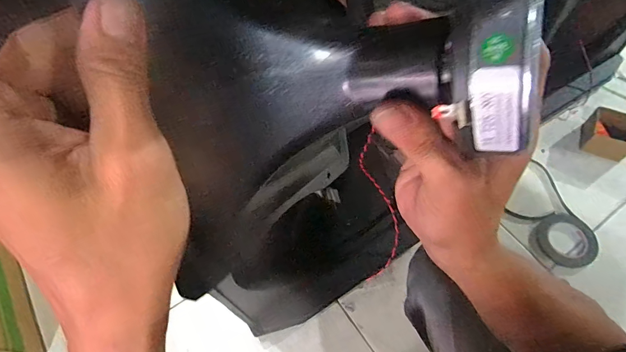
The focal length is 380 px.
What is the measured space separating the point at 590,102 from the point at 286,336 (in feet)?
3.250

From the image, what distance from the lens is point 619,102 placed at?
1.016 meters

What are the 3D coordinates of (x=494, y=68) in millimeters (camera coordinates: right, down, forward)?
(64, -38, 129)

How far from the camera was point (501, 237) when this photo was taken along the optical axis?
841mm

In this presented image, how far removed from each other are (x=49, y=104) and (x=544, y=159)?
3.368ft

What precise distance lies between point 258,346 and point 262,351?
0.044ft

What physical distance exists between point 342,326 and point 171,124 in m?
0.654

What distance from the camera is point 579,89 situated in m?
0.965

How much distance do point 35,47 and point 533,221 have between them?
3.088 feet

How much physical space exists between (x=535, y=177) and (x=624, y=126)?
0.897 feet

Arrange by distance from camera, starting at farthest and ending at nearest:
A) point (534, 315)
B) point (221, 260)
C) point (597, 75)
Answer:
1. point (597, 75)
2. point (534, 315)
3. point (221, 260)

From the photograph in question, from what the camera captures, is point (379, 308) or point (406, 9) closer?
point (406, 9)

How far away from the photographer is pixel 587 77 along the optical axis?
0.967 metres

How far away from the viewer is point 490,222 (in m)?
0.204

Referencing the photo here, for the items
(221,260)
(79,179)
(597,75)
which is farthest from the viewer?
(597,75)

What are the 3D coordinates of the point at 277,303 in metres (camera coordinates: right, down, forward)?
(-0.067, 0.248, 0.738)

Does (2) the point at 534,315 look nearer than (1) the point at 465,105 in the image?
No

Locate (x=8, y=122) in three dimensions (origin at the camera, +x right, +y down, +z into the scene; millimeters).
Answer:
(-92, -16, 119)

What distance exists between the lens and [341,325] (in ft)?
2.480

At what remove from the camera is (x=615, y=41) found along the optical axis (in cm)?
99.3

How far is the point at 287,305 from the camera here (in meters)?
0.746

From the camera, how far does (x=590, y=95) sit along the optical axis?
3.235 feet

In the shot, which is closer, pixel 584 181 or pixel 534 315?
pixel 534 315
